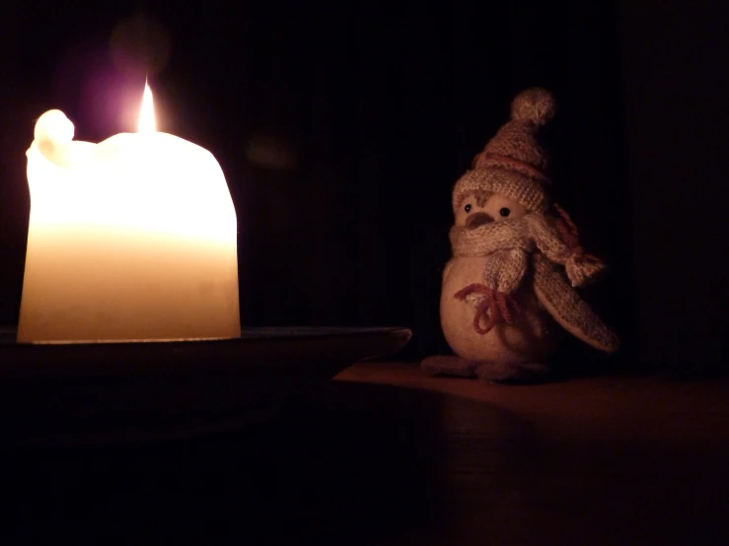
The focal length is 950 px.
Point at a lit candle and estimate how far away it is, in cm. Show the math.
Position in the image: (126, 238)
Edge pixels: (41, 115), (197, 338)
Size in the image = √((197 − 41)² + (338 − 115)²) = 272 px
Physical size ≈ 8.7 cm
Distance from the camera = focal length × physical size / size in the image = 950 × 8.7 / 272 = 30.4 cm
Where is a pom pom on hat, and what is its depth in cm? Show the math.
Position in the image: (534, 106)
Edge pixels: (511, 107), (555, 104)
Size in the image = √((555 − 511)² + (107 − 104)²) = 44 px
Physical size ≈ 2.2 cm
Distance from the camera = focal length × physical size / size in the image = 950 × 2.2 / 44 = 47.5 cm
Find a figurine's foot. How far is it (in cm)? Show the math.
Position in the image: (513, 373)
Edge pixels: (475, 372), (548, 374)
Size in the image = √((548 − 475)² + (374 − 372)²) = 73 px
Physical size ≈ 3.3 cm
Distance from the camera = focal length × physical size / size in the image = 950 × 3.3 / 73 = 42.9 cm
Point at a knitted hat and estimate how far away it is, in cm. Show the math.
Position in the image: (514, 156)
Edge pixels: (456, 209), (546, 91)
Size in the image = √((546 − 456)² + (209 − 91)²) = 148 px
Physical size ≈ 7.2 cm
Distance from the camera = focal length × physical size / size in the image = 950 × 7.2 / 148 = 46.2 cm
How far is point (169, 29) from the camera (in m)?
0.564
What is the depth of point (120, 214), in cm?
29.9
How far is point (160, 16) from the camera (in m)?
0.563
